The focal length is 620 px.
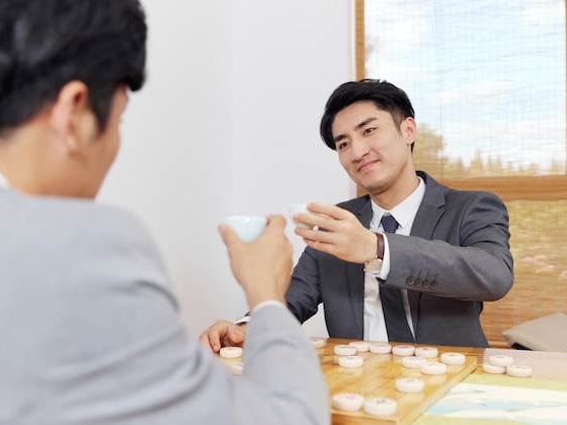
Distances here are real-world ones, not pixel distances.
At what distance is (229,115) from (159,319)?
109 inches

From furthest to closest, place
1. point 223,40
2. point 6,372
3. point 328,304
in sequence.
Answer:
1. point 223,40
2. point 328,304
3. point 6,372

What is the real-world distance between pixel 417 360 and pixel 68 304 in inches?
35.5

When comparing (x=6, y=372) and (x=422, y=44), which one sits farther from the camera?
(x=422, y=44)

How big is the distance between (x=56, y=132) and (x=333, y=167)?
2.53m

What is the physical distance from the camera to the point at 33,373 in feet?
1.78

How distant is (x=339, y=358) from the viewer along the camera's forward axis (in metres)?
1.34

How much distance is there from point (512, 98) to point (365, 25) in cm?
84

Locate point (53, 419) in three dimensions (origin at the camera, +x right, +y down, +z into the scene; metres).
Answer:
(-0.20, 0.18, 0.54)

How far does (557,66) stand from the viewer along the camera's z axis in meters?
3.01

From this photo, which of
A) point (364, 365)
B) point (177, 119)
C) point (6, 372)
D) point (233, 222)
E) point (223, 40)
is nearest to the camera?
point (6, 372)

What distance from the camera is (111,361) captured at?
55 centimetres

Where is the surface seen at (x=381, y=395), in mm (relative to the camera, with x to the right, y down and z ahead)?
(166, 310, 1059)

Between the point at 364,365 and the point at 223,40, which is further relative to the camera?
the point at 223,40

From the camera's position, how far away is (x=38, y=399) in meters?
0.54

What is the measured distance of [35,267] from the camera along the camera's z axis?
0.55m

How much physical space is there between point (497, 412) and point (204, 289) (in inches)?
78.8

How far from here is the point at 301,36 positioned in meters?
3.26

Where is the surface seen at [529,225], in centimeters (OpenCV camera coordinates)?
(120, 6, 303)

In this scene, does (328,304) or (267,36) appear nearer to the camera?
(328,304)

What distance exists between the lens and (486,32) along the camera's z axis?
123 inches

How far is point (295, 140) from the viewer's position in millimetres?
3242

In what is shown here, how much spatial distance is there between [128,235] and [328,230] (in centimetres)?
101
